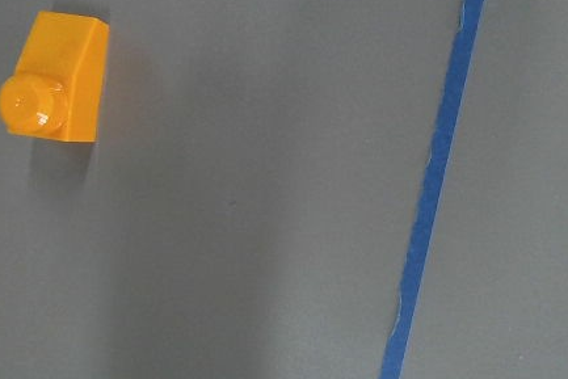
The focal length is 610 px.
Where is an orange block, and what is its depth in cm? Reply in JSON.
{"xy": [50, 97], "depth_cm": 27.8}
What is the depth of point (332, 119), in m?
0.31
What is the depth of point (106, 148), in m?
0.33
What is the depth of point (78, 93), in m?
0.30
